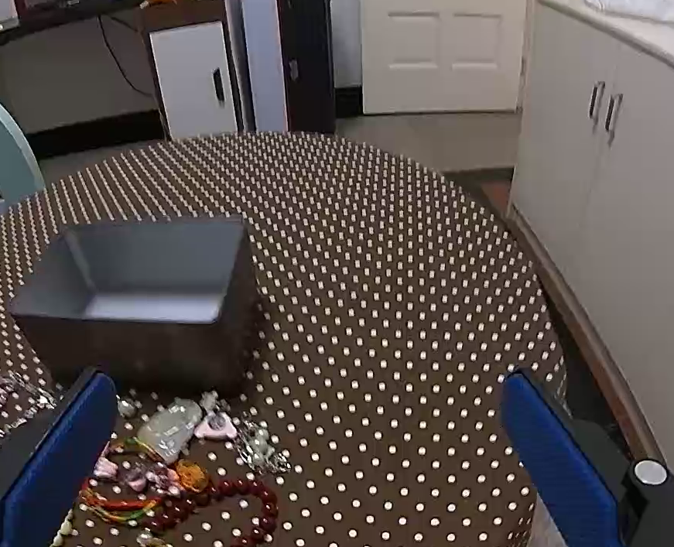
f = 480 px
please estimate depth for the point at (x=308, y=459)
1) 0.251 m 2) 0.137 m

1

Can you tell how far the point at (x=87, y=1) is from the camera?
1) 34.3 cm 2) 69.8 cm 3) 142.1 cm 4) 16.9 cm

3

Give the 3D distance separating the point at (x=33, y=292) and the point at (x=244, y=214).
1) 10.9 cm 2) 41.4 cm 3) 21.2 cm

3

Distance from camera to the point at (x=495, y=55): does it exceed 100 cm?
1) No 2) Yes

2

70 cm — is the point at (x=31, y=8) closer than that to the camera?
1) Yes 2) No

2

